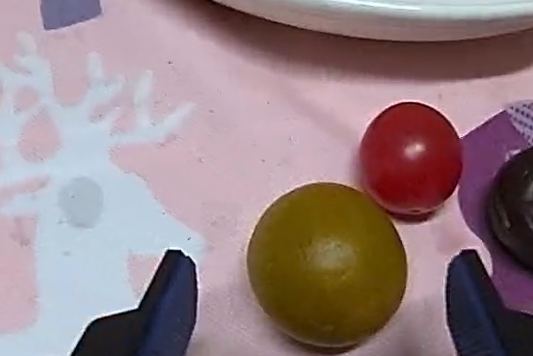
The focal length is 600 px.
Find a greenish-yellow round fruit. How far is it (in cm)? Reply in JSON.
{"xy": [325, 252], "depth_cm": 12.4}
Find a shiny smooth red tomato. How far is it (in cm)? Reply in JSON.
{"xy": [411, 148], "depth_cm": 15.7}
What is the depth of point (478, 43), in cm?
21.7
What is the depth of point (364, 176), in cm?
16.2
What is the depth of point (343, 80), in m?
0.20
